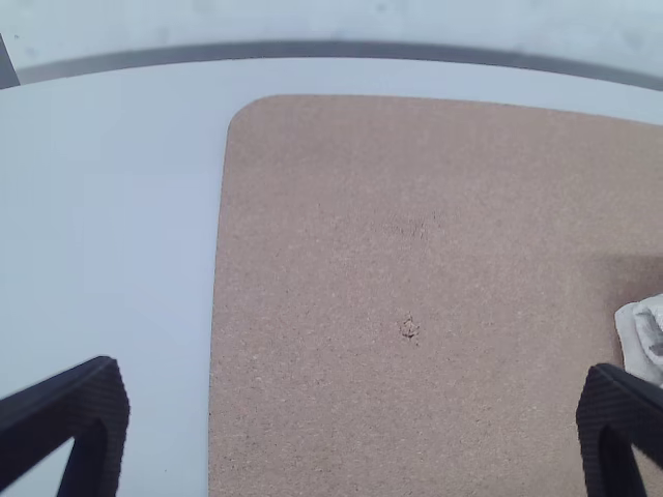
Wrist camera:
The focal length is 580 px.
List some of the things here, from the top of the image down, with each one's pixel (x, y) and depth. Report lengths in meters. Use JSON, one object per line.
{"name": "brown cork mat", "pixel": [413, 297], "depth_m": 0.358}
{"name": "white cloth", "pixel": [639, 325], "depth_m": 0.340}

